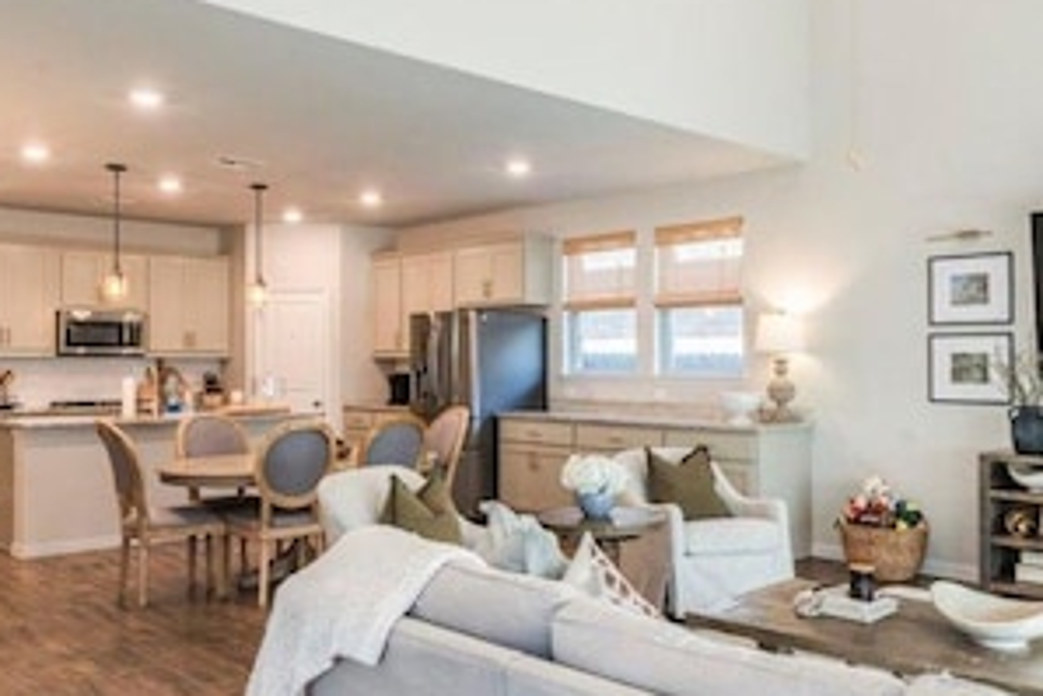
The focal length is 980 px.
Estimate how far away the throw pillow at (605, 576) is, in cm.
256.0
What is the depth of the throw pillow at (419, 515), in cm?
346.7
